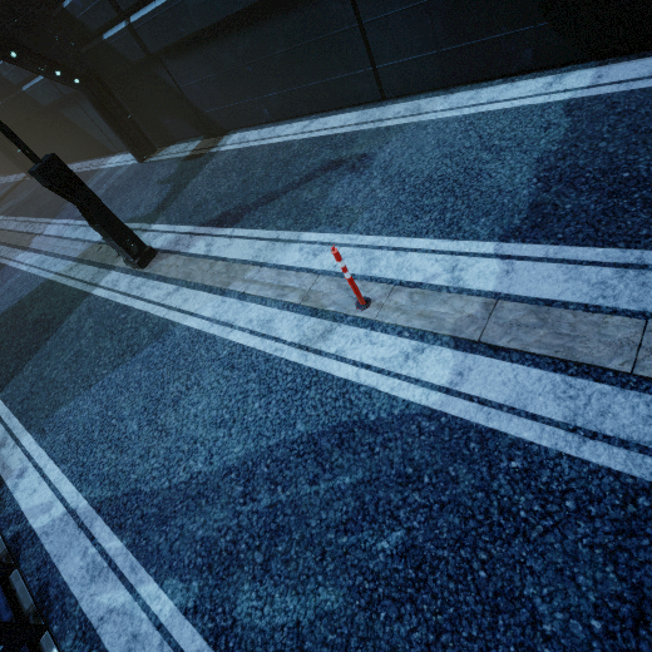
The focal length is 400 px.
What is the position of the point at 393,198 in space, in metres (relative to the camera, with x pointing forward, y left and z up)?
(6.26, -1.01, 1.93)

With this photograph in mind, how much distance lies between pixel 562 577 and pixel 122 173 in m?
15.7

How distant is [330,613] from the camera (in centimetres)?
317

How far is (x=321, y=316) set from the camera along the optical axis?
17.7 feet

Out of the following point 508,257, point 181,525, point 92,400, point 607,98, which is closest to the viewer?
point 181,525

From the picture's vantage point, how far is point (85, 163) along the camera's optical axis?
17.4 meters

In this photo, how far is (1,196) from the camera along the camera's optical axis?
21987 millimetres

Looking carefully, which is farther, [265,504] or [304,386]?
[304,386]

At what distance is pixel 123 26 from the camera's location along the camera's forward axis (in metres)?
10.0

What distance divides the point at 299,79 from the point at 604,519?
30.9 ft

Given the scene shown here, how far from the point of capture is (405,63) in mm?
7550

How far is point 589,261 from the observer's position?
13.7 ft

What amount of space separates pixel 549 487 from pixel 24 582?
599cm

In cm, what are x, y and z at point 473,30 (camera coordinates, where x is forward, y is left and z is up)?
(663, -230, 463)

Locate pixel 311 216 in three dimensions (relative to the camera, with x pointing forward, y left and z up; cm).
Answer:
(696, 26, 186)

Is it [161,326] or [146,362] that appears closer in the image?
[146,362]

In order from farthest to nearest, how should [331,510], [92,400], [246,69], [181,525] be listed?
1. [246,69]
2. [92,400]
3. [181,525]
4. [331,510]

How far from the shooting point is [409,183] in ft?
20.7

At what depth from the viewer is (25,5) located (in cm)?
1049

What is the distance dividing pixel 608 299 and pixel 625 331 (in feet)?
1.39

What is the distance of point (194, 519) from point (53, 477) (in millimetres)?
2973

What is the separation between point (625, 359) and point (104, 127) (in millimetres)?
17244

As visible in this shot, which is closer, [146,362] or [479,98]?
[146,362]
